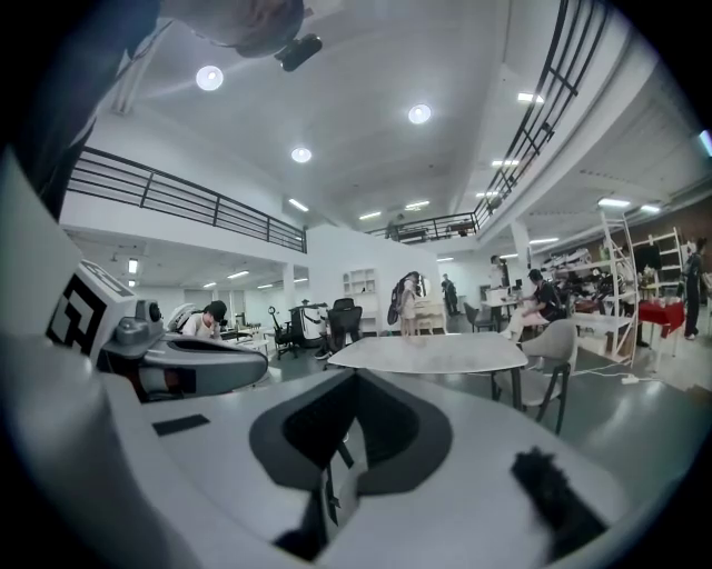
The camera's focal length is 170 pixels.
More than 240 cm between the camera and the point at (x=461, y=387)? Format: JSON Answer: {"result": false}
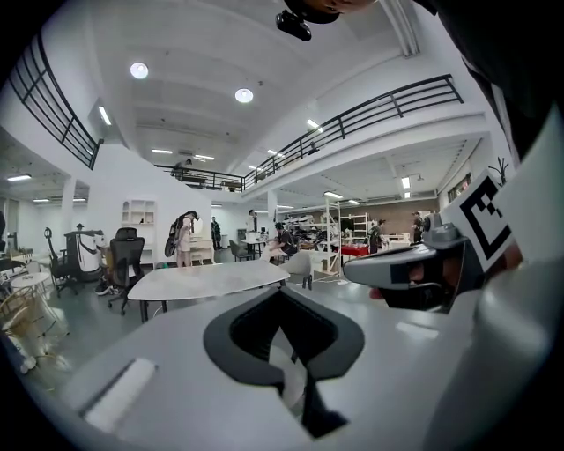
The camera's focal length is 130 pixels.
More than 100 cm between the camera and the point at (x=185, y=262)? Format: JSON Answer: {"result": true}
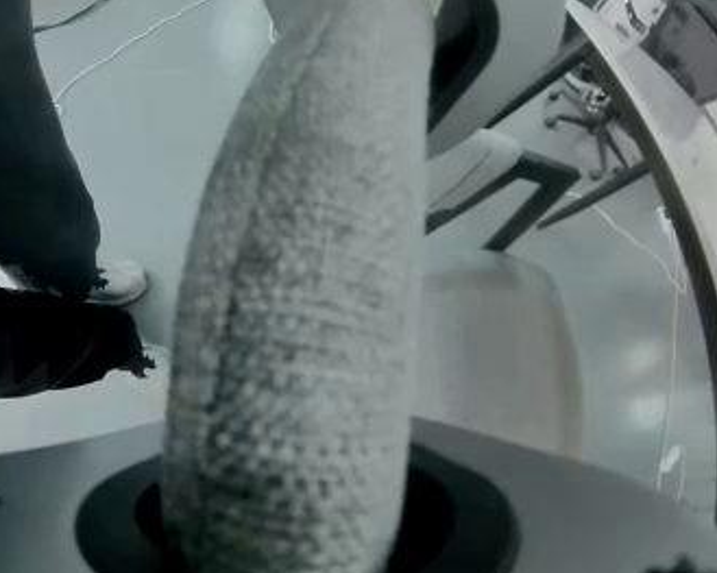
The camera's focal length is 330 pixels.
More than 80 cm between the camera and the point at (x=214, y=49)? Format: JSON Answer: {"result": true}
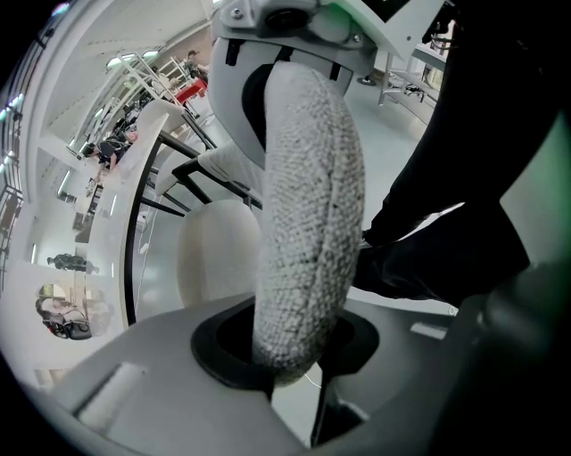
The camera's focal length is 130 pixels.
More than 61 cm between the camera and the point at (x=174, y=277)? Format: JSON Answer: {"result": true}
